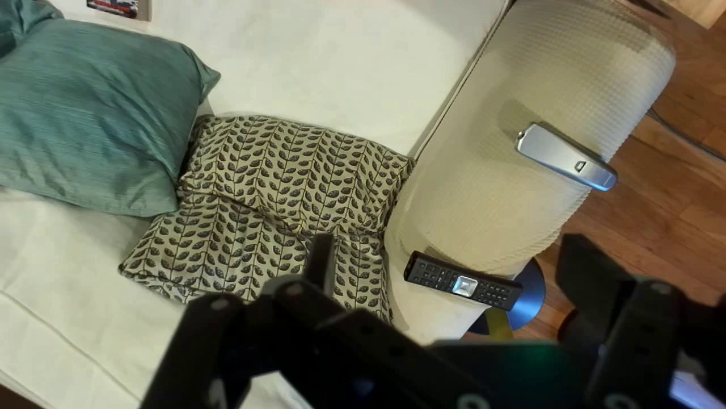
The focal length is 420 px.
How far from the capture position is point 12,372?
0.587 metres

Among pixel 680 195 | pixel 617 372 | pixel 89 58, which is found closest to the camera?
pixel 617 372

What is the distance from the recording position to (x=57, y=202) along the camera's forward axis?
2.240 feet

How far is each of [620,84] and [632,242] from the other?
34.62 inches

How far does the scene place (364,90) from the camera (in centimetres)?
79.3

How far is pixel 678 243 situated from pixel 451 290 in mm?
982

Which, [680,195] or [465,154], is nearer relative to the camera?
[465,154]

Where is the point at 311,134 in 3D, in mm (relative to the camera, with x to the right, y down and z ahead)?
(-106, -137, 798)

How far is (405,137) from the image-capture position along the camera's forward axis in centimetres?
82.5

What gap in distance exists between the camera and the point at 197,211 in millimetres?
726

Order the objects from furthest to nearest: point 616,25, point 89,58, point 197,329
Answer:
point 89,58, point 616,25, point 197,329

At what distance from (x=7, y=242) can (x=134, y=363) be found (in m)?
0.271

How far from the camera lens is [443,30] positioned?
2.430 feet

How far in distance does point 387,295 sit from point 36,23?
2.726ft

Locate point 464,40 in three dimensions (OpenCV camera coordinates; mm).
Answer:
(176, -295, 743)

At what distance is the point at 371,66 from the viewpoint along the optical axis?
77.5 cm

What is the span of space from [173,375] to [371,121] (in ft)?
2.498

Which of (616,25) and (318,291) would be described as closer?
(318,291)

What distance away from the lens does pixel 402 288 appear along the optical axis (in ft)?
2.367

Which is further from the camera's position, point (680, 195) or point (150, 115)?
point (680, 195)

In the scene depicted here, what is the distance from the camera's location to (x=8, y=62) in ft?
2.341

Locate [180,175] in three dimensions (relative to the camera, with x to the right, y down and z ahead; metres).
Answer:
(-0.348, -0.058, 0.778)

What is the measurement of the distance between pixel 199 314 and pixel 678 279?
5.107ft
